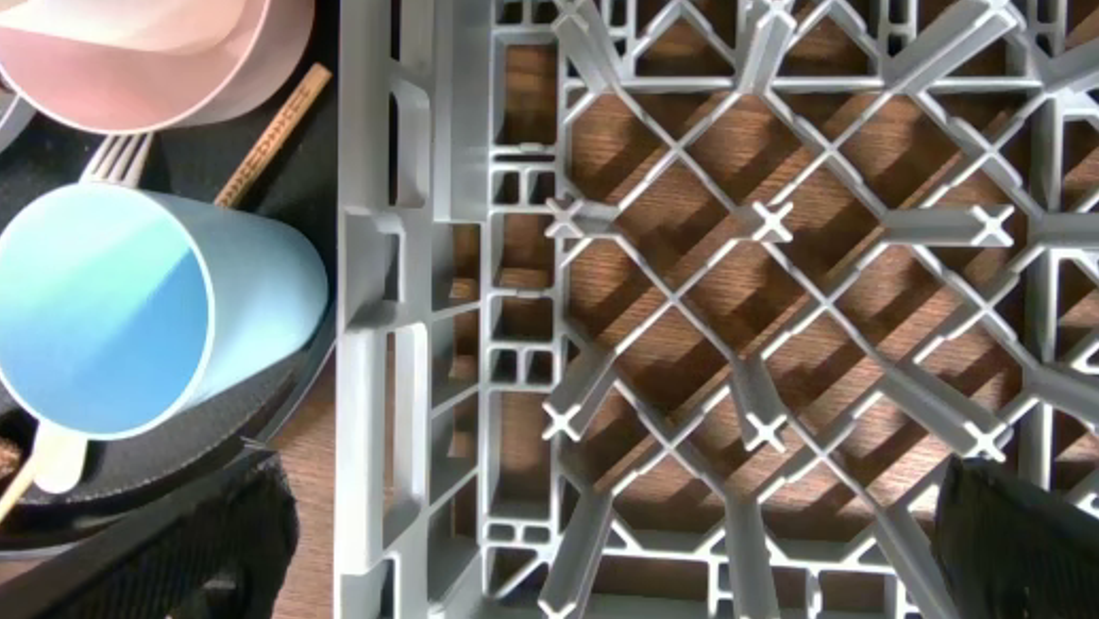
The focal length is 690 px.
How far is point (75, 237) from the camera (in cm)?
22.3
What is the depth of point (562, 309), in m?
0.258
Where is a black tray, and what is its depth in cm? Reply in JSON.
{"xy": [139, 466], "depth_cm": 29.3}
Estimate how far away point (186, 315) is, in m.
0.271
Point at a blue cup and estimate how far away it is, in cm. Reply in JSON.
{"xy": [151, 292], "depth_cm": 26.0}
